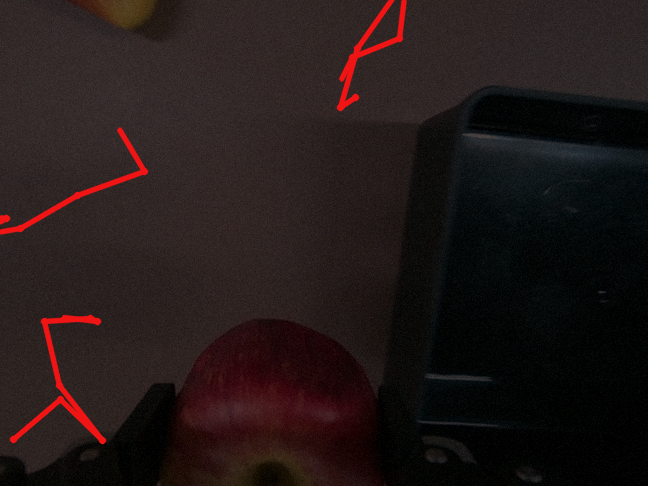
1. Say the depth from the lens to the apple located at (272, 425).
12.3 centimetres.
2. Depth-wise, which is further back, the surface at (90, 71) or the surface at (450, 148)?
The surface at (90, 71).
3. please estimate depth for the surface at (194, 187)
35.5 centimetres.
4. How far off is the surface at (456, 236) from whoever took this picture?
35.8 centimetres.
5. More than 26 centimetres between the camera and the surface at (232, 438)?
No.
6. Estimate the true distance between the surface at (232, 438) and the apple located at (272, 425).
1.1 centimetres.
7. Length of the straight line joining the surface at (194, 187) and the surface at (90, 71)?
11.3 centimetres.
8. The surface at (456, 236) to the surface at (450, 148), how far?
12.8 centimetres.
